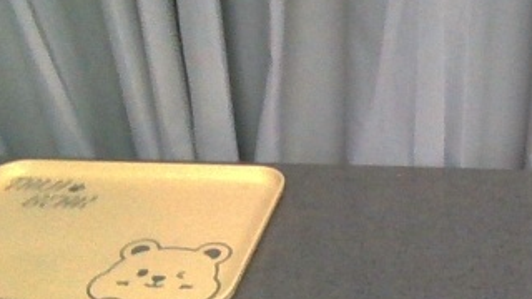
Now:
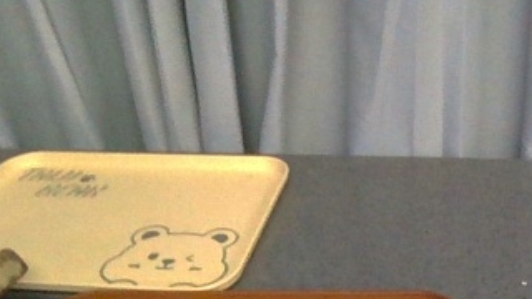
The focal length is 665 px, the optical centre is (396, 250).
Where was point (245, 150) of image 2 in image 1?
[240, 157]
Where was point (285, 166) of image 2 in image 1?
[280, 176]
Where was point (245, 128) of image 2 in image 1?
[240, 134]
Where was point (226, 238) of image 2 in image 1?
[219, 253]
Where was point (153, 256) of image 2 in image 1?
[143, 273]
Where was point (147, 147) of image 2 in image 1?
[138, 153]
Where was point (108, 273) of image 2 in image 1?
[95, 291]
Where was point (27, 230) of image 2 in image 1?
[13, 243]
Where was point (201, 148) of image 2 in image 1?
[195, 155]
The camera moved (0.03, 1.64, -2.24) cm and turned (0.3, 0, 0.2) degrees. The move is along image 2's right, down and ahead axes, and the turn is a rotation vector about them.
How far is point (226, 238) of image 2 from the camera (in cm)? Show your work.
In image 1: (219, 253)
Lens distortion: small
Without the rotation = (219, 253) rotated by (-0.3, 0, -0.2) degrees = (219, 257)
Shift in y = 257 - 238 = 19 px
Pixels from centre = 257 - 250 = 7 px
Depth = (focal length * move down - pixels from centre * move ahead) / shift = (665 * 1.64 - 7 * (-2.24)) / 19 = (1090.6 - (-15.68)) / 19 = 1106.28 / 19 = 58.2 cm
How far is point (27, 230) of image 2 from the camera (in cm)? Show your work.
In image 1: (13, 243)
Lens distortion: small
Without the rotation = (13, 243) rotated by (-0.3, 0, -0.2) degrees = (13, 248)
Shift in y = 248 - 230 = 18 px
Pixels from centre = 248 - 250 = -2 px
Depth = (focal length * move down - pixels from centre * move ahead) / shift = (665 * 1.64 - (-2) * (-2.24)) / 18 = (1090.6 - 4.48) / 18 = 1086.12 / 18 = 60.3 cm
